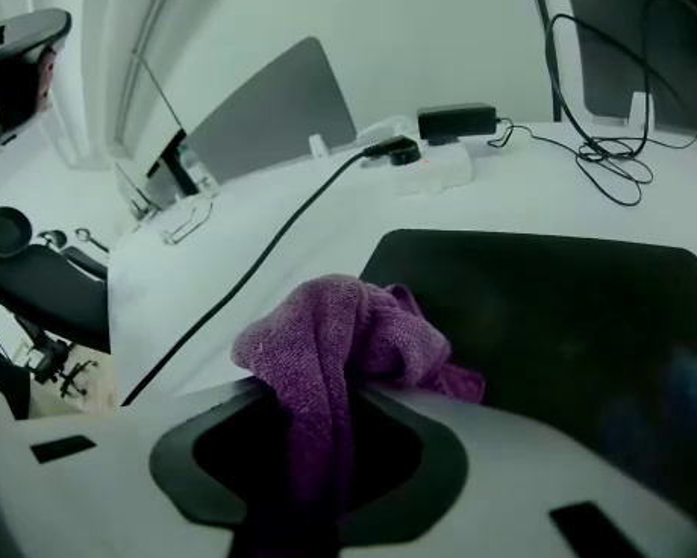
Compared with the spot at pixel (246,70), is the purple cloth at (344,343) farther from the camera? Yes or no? no
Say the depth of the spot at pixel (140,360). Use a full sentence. The spot at pixel (140,360) lies at roughly 19.8 centimeters from the camera.
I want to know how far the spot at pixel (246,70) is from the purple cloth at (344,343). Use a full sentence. The Euclidean distance from the spot at pixel (246,70) to the purple cloth at (344,343) measures 106.4 centimeters.
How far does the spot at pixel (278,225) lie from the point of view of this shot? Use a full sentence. From the lens, the spot at pixel (278,225) is about 31.3 centimeters away.
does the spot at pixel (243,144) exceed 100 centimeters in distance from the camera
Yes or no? no
